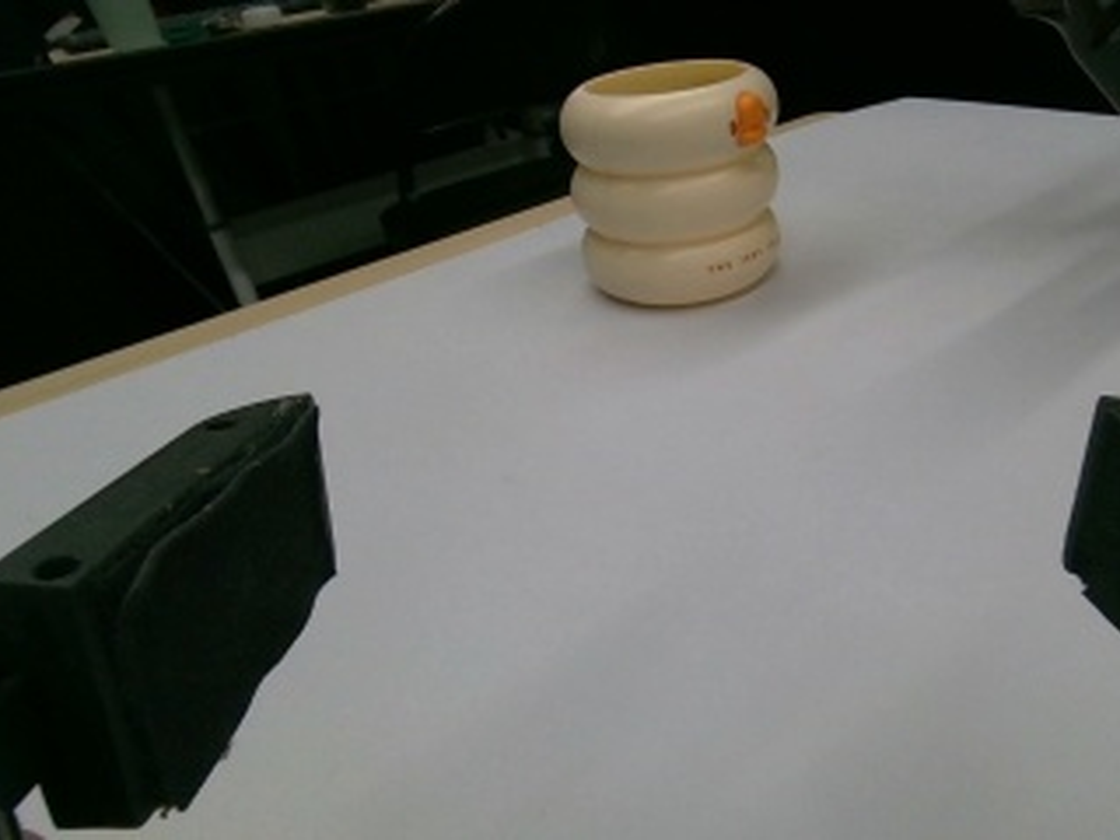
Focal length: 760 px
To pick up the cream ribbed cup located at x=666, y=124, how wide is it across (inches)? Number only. 3.8
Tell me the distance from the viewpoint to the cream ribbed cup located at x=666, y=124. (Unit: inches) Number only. 12.8
